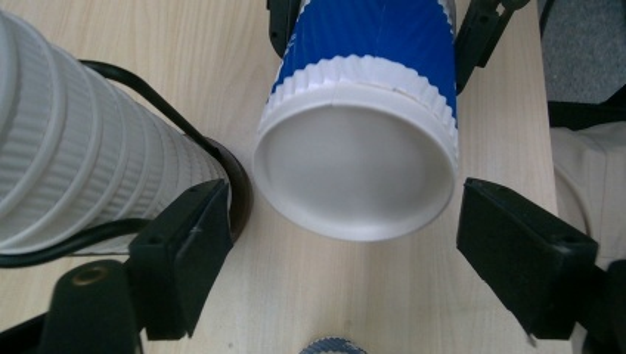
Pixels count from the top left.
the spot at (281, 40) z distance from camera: 14.7 centimeters
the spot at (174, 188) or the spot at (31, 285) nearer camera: the spot at (174, 188)
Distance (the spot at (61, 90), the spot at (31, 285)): 23.6 centimeters
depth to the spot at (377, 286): 23.2 centimeters
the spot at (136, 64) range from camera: 29.2 centimeters
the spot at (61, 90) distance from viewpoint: 9.6 centimeters
